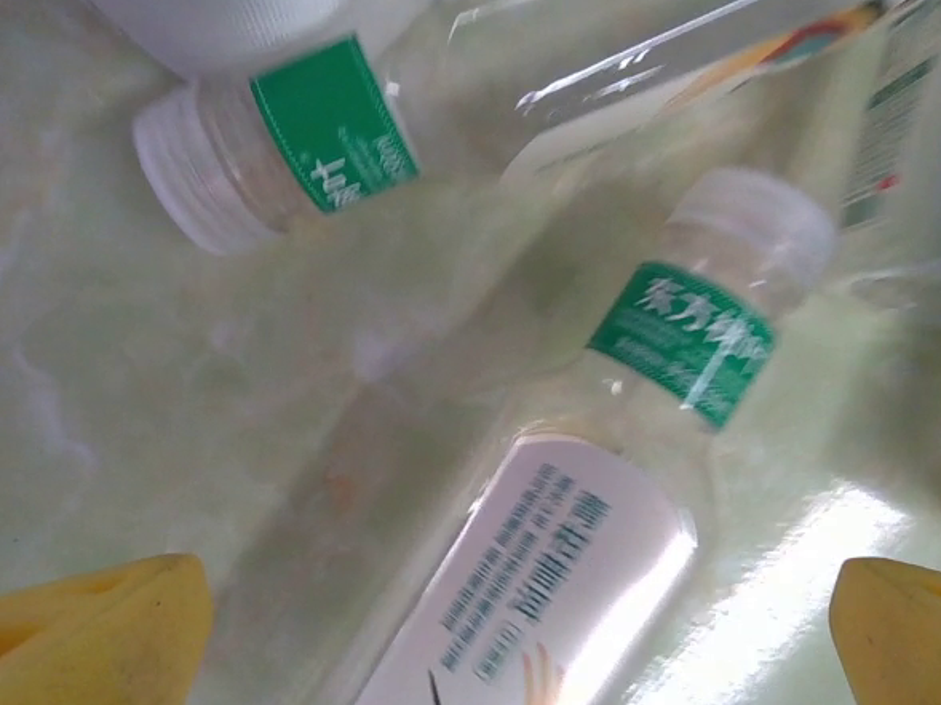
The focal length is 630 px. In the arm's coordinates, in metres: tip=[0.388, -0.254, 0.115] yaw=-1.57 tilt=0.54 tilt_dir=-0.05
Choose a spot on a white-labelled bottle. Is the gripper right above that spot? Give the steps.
White-labelled bottle: pixel (543, 595)
Spot straight below the gripper: (513, 500)
Gap right in the image ≈ 0.007 m
Gap up in the image ≈ -0.019 m
Image right, in the arm's axes = (cos(yaw), sin(yaw)) = (cos(-1.57), sin(-1.57)) = (0.001, -1.000)
Image up, in the arm's axes = (-sin(yaw), cos(yaw)) = (1.000, 0.001)
Move = gap right × image right + gap up × image up = 0.007 × (0.001, -1.000) + (-0.019) × (1.000, 0.001) = (-0.019, -0.007) m
New position = tip + move = (0.388, -0.254) + (-0.019, -0.007) = (0.369, -0.261) m
Distance to move = √((-0.019)² + (-0.007)²) = 0.02025 m
Lined up (within 0.02 m)? 0.02025 ≥ 0.02, so no
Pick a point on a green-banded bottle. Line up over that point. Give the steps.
Green-banded bottle: pixel (273, 147)
Spot straight below the gripper: (513, 500)
Gap right in the image ≈ -0.056 m
Gap up in the image ≈ 0.077 m
Image right, in the arm's axes = (cos(yaw), sin(yaw)) = (cos(-1.57), sin(-1.57)) = (0.001, -1.000)
Image up, in the arm's axes = (-sin(yaw), cos(yaw)) = (1.000, 0.001)
Move = gap right × image right + gap up × image up = -0.056 × (0.001, -1.000) + 0.077 × (1.000, 0.001) = (0.077, 0.056) m
New position = tip + move = (0.388, -0.254) + (0.077, 0.056) = (0.465, -0.198) m
Distance to move = √(0.077² + 0.056²) = 0.095 m
Lined up before the move (within 0.02 m)? 0.095 ≥ 0.02, so no
